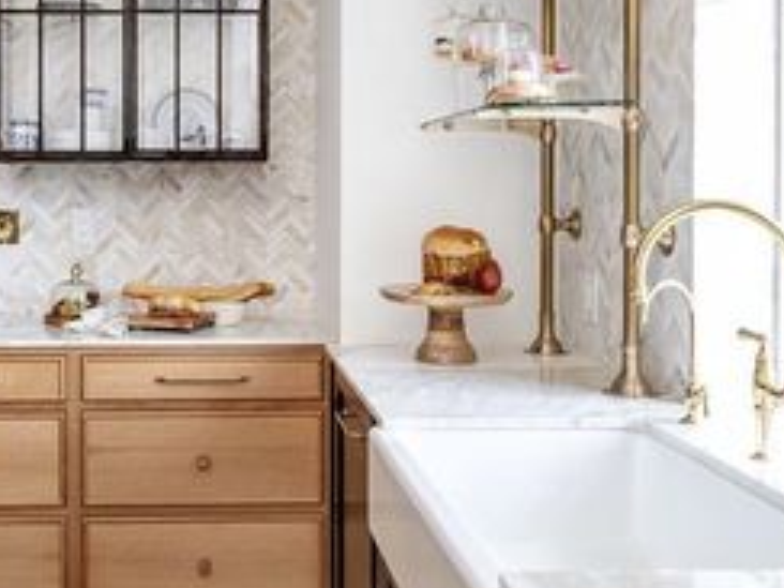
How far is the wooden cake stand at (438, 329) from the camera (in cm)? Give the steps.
Edge pixels: (380, 290), (510, 299)
Physical span ~ 29.2 cm
Span in the image = sqrt((510 - 380)**2 + (299 - 290)**2) = 130 px
Focal length ~ 1320 px
Depth = focal length * physical span / span in the image = 1320 * 29.2 / 130 = 296.5 cm
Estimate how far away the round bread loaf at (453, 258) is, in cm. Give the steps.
Edge pixels: (420, 262), (495, 262)
Physical span ~ 17.0 cm
Span in the image = 495 - 420 = 75 px
Depth = focal length * physical span / span in the image = 1320 * 17.0 / 75 = 299.2 cm
